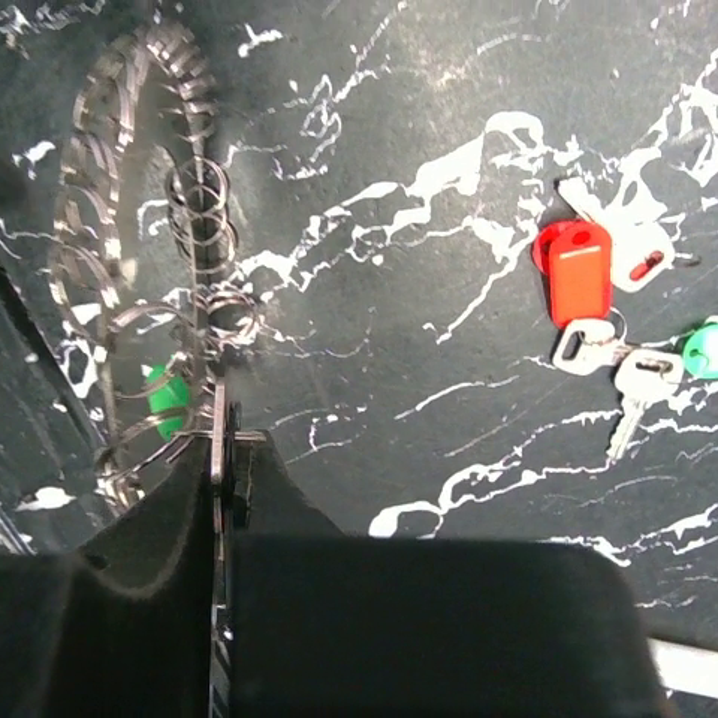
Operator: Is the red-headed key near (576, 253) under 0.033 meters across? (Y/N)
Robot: Y
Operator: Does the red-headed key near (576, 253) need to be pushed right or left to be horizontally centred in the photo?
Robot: left
